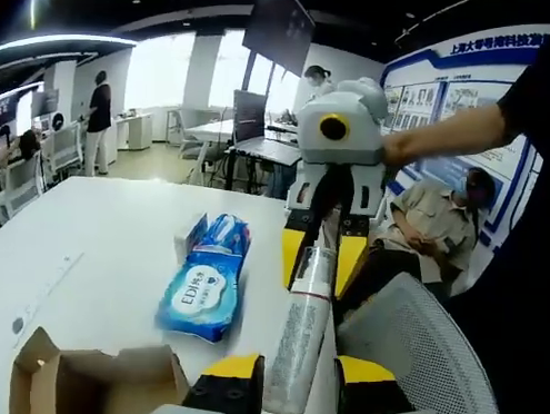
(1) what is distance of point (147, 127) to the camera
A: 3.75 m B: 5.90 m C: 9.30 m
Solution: A
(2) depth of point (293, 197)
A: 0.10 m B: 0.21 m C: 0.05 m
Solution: B
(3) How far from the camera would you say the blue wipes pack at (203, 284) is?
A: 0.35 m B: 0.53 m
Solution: A
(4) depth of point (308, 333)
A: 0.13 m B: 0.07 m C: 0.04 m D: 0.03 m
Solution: A
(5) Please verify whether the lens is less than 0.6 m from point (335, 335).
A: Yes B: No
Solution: A
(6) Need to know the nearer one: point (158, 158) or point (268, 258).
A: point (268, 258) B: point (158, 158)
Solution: A
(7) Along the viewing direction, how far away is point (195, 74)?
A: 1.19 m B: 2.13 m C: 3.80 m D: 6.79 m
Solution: C
